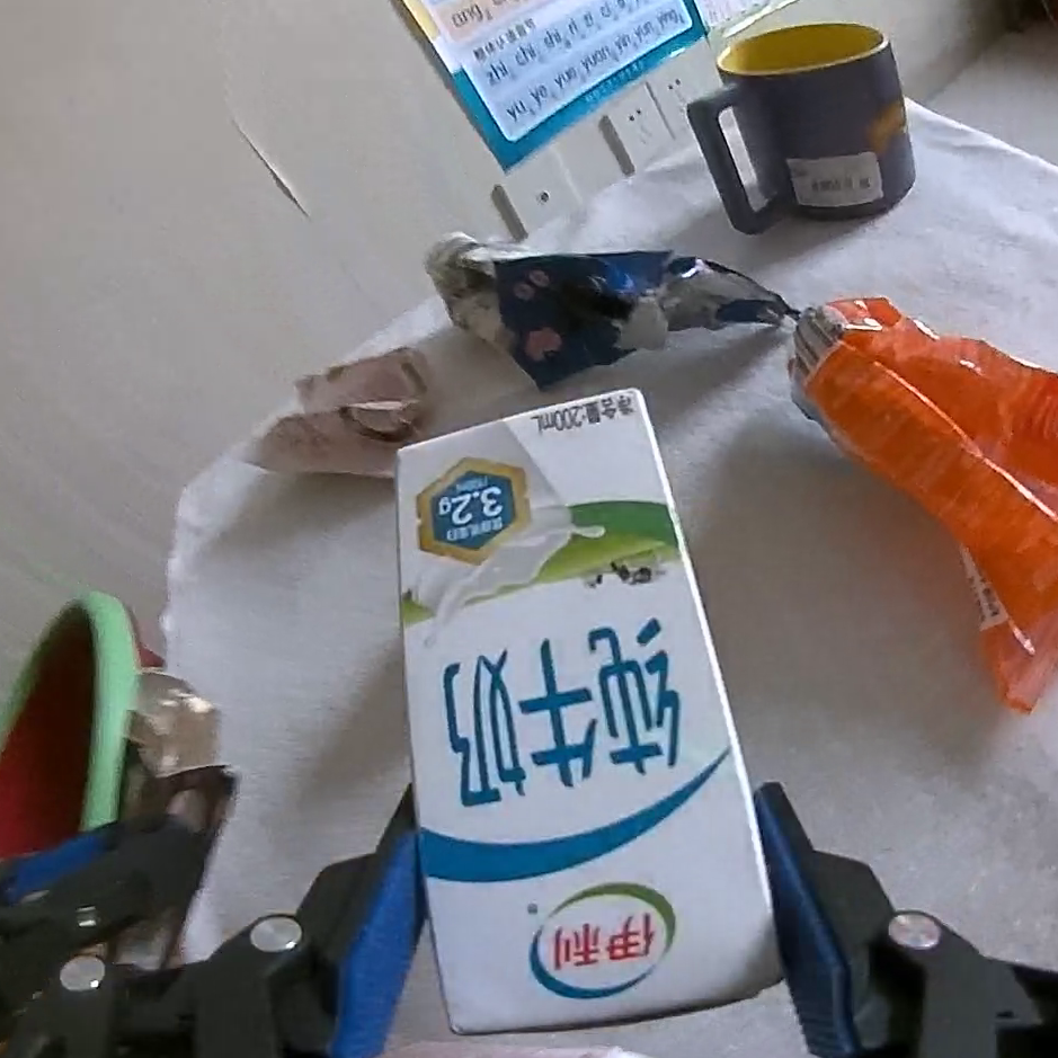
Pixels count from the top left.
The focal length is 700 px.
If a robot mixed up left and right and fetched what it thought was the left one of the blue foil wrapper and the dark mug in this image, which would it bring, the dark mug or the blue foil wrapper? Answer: The dark mug.
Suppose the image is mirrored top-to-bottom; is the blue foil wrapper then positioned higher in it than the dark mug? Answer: Yes.
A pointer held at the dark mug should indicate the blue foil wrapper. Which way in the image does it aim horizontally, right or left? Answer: Left.
